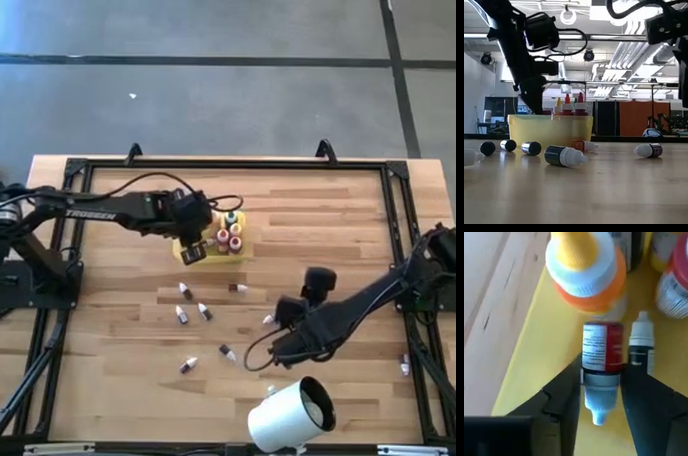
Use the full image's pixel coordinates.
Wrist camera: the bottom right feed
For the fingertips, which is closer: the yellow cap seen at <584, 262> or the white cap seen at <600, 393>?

The white cap — that one's closer.

